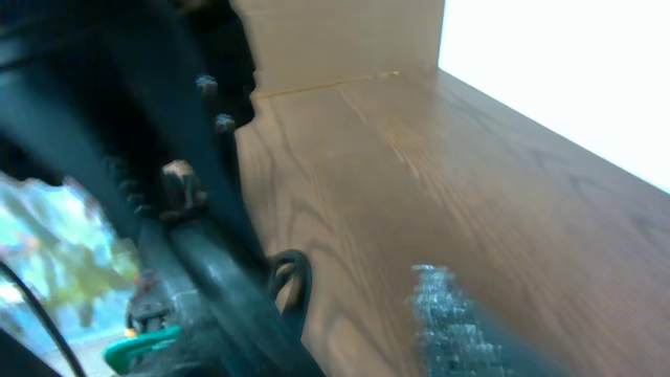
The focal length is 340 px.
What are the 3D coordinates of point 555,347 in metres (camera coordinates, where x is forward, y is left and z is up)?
(0.364, -0.242, -0.174)

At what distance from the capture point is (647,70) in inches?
21.34

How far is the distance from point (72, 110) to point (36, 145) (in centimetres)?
1.4

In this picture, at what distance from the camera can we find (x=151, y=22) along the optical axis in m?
0.093

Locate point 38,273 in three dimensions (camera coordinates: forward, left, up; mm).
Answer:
(1112, 970, -288)

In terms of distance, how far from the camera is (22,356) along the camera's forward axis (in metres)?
0.175

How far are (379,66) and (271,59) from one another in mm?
324

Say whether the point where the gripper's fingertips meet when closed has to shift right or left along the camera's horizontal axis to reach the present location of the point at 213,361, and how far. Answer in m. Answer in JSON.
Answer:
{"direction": "left", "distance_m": 0.020}

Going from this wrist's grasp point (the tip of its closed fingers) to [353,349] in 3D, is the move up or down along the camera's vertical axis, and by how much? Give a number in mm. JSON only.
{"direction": "down", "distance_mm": 146}

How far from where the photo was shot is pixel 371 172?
2.115ft

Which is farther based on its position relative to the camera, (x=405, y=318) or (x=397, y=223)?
(x=397, y=223)

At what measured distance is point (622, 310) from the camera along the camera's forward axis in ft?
1.290

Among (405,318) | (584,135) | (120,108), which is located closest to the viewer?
(120,108)

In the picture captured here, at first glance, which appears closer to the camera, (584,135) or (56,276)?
(584,135)

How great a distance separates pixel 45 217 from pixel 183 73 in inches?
49.07

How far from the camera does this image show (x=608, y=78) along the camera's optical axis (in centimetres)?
59.8

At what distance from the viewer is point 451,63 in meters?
1.012

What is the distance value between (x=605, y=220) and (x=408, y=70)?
714 millimetres

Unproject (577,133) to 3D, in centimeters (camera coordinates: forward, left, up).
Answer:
(67.8, -49.5, 10.7)

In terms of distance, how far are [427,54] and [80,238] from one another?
1249 mm

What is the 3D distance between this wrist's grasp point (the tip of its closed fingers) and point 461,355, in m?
0.043

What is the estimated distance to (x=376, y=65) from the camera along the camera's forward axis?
3.350ft

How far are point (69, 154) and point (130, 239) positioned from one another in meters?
0.027

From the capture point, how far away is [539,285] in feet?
1.400

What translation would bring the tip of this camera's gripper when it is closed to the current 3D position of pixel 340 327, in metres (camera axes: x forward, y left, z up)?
(0.305, -0.011, -0.131)

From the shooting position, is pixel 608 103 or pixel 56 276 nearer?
pixel 608 103

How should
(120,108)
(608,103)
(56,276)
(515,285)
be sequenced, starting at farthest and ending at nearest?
(56,276), (608,103), (515,285), (120,108)
